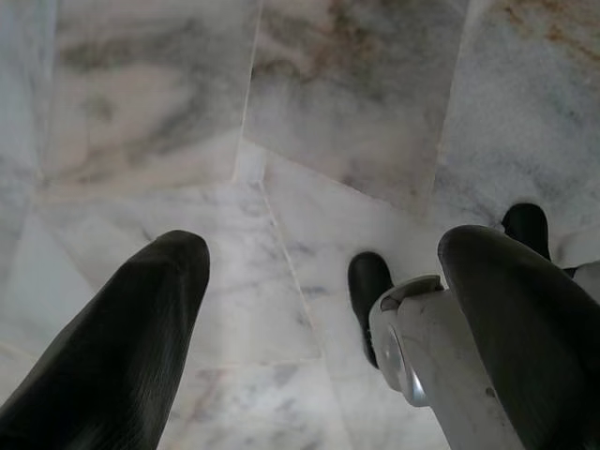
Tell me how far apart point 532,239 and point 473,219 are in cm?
9.0

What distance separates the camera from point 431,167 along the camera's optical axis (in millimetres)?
609

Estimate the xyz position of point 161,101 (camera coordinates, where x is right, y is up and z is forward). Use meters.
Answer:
(-0.227, 0.197, 0.609)

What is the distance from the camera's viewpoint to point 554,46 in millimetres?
584

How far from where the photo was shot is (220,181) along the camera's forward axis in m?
0.621

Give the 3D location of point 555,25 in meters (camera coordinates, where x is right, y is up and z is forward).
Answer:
(0.387, 0.305, 0.581)

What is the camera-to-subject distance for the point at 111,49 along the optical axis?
23.80 inches

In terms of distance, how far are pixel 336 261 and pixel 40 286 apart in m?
0.512

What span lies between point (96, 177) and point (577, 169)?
2.568ft

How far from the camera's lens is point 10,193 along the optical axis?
0.638 m

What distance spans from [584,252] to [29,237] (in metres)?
0.929

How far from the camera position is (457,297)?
9.6cm

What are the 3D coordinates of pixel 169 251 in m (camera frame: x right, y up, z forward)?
(-0.028, -0.006, 0.081)

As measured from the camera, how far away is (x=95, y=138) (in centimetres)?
62.1

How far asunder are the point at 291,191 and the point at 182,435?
1.569 feet

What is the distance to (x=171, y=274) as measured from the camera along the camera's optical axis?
7.5 cm

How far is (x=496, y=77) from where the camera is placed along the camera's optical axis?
591mm

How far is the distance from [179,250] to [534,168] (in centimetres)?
66.4
